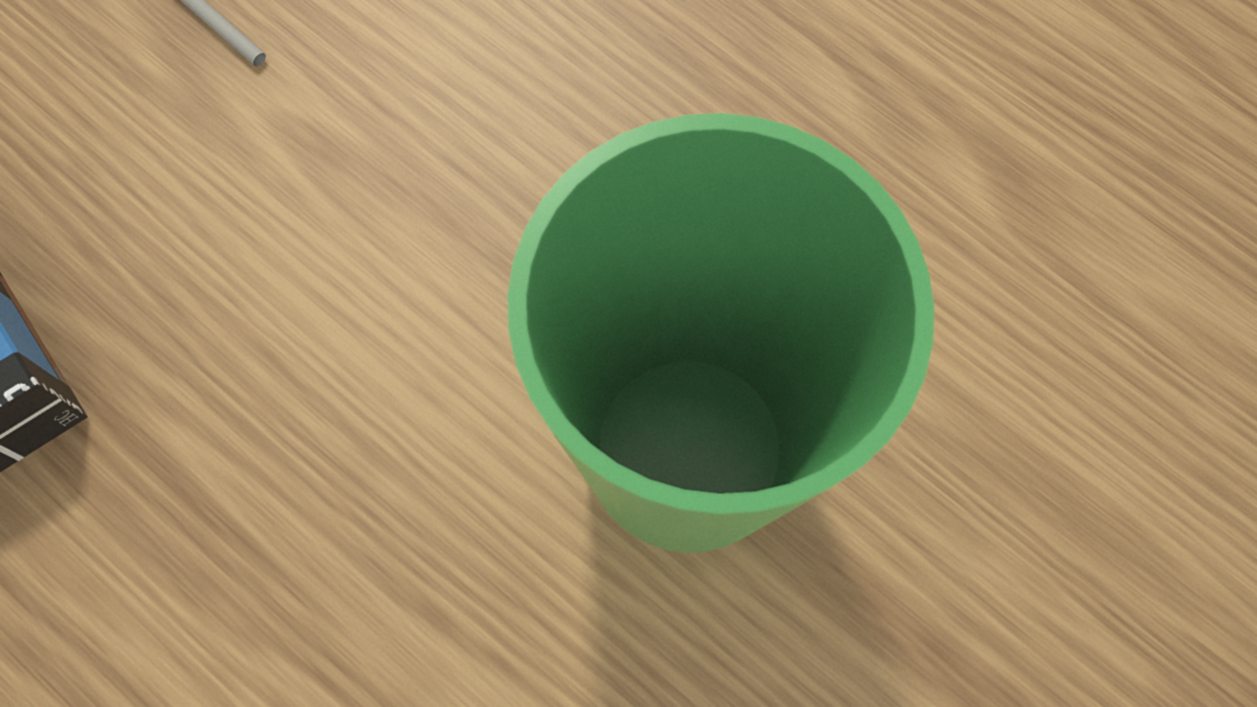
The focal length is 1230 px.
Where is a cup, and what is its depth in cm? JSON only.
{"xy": [718, 323], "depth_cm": 27.1}
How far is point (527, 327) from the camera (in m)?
0.195
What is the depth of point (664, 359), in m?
0.288
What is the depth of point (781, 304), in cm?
25.1
